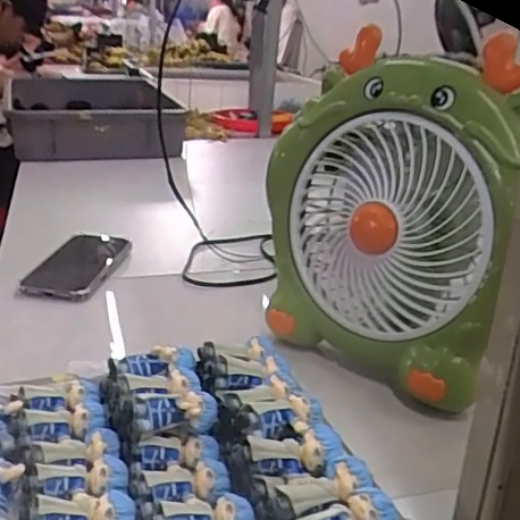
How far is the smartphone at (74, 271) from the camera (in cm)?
75.2
